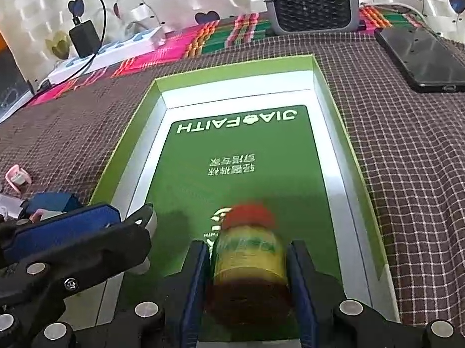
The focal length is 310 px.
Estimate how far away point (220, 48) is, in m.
0.401
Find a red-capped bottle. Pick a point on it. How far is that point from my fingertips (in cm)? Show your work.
Where the fingertips would meet: at (247, 257), depth ≈ 12.9 cm
Red-capped bottle: at (249, 258), depth ≈ 9.9 cm
Forward = object depth - fingertip depth = 9.9 - 12.9 = -3.0 cm
Right of the fingertips ≈ 0.1 cm
Down from the fingertips ≈ -0.8 cm
Total distance = sqrt(forward^2 + right^2 + down^2) = sqrt((-3.0)^2 + 0.1^2 + (-0.8)^2) = 3.1 cm
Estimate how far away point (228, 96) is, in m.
0.274
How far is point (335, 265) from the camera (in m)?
0.141
